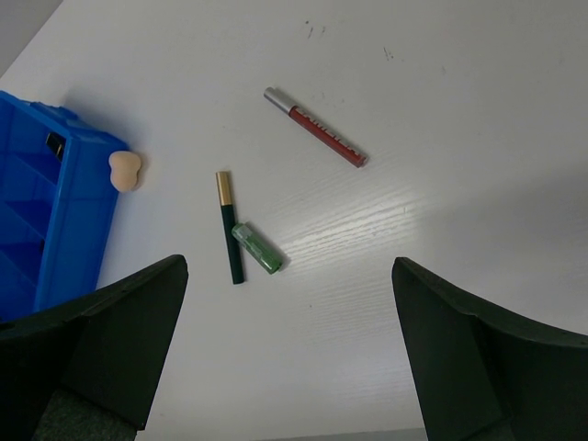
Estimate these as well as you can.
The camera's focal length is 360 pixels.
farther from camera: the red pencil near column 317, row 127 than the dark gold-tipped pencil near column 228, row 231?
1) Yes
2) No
2
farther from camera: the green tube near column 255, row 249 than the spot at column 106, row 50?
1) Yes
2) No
2
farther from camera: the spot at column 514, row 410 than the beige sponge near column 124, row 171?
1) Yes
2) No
2
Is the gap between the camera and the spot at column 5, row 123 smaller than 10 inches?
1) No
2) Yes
1
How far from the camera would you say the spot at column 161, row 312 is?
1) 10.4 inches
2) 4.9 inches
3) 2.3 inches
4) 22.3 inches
2
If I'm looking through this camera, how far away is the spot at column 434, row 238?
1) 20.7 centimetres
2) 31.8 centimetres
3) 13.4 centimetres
2
